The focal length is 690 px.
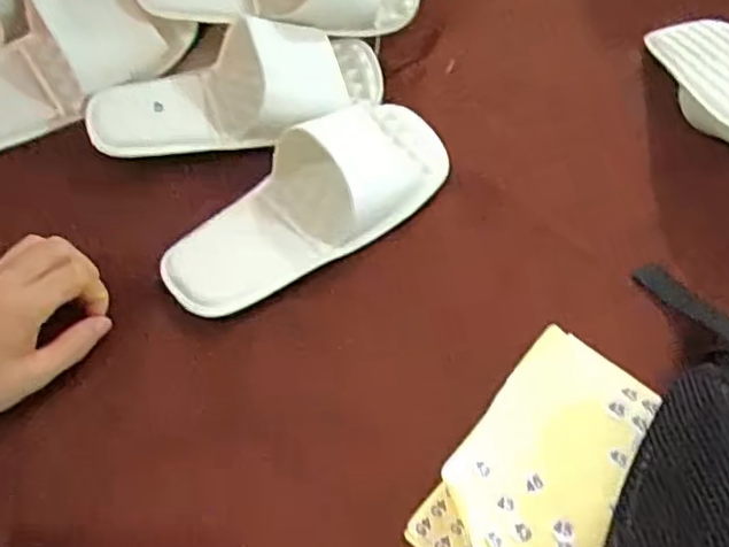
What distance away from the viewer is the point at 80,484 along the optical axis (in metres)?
0.404

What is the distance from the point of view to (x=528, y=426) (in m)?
0.416

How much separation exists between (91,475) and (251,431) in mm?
96

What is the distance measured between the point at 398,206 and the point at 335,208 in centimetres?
4.7

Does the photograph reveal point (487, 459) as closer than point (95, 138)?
Yes

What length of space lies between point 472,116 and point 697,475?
1.033 feet

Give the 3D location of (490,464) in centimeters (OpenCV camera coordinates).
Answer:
(7.3, 11.0, 40.0)

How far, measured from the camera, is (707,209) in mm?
547

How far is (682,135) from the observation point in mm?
565

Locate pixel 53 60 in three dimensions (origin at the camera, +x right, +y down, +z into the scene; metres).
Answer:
(-0.245, -0.168, 0.546)

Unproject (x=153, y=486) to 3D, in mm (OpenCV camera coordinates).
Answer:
(-123, 124, 404)

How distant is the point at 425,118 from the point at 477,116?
0.042m

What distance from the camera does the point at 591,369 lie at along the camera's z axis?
44.0 cm

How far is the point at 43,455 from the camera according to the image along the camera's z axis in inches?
16.06

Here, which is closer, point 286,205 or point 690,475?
point 690,475

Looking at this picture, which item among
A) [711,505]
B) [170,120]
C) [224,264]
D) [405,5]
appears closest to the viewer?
[711,505]

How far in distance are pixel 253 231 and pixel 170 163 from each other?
0.089 metres

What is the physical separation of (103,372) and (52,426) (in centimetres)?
4.2

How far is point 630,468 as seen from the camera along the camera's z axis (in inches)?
15.75

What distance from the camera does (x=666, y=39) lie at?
60.6 cm

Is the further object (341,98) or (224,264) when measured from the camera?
(341,98)

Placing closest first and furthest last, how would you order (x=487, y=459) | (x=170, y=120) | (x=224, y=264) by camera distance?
(x=487, y=459)
(x=224, y=264)
(x=170, y=120)

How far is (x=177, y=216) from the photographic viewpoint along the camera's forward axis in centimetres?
49.9
